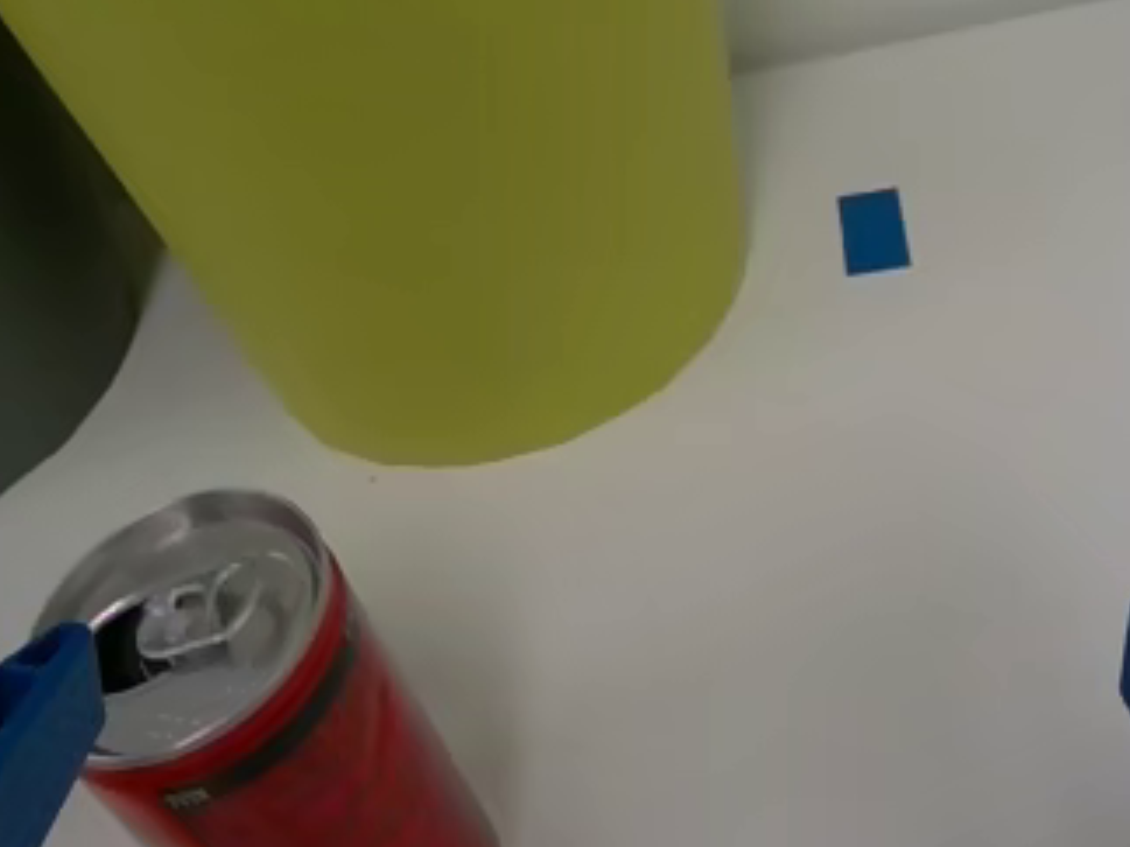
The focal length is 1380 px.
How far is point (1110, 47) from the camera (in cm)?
45.4
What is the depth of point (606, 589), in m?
0.335
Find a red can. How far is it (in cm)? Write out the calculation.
Pixel: (278, 803)
Opposite edges: (143, 845), (409, 689)
Size in the image = √((409 − 143)² + (845 − 689)²) = 308 px
Real size ≈ 4.9 cm
Distance = focal length × real size / size in the image = 1380 × 4.9 / 308 = 22.0 cm
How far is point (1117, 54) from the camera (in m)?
0.450
